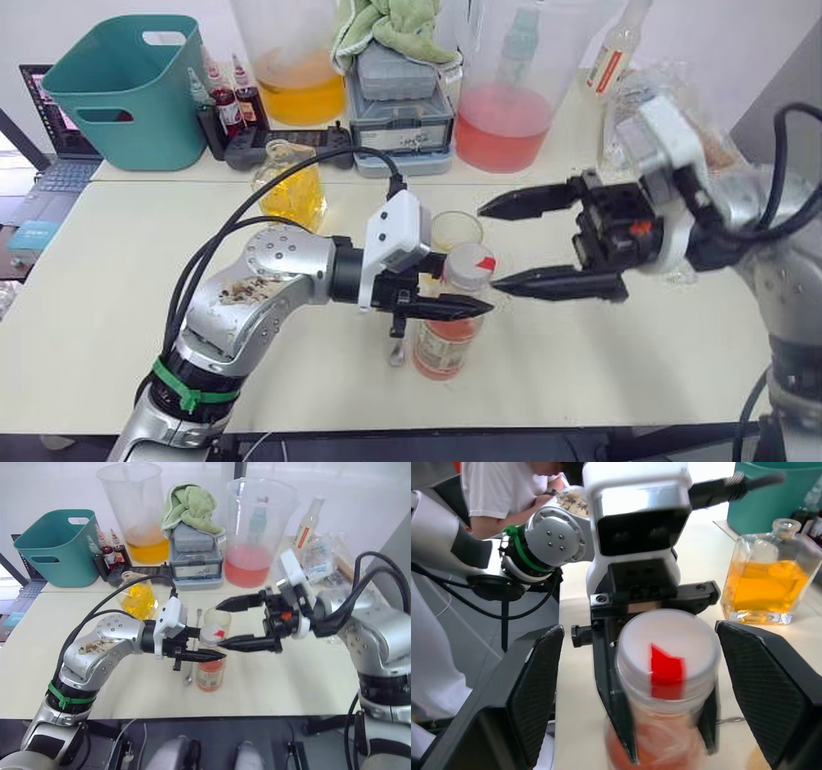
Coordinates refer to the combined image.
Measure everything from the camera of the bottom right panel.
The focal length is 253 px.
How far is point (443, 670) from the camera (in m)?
0.88
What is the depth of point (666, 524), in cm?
11.2
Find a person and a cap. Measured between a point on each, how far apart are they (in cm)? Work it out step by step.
Person: at (508, 488), depth ~ 84.4 cm
Cap: at (668, 655), depth ~ 8.7 cm
Difference across the image ~ 58.1 cm
Depth difference = 84.4 - 8.7 = 75.7 cm
Distance = sqrt(difference across the image**2 + depth difference**2) = sqrt(58.1**2 + 75.7**2) = 95.4 cm
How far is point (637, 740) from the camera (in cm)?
10.9
